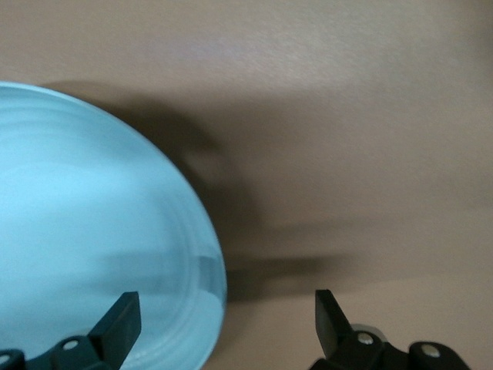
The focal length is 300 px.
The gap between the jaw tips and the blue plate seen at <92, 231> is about 8.7 cm.
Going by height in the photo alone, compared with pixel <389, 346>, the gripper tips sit higher.
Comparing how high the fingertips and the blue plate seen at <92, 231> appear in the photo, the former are lower.
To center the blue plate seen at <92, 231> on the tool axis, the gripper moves 8.0 cm left and 3.2 cm up.
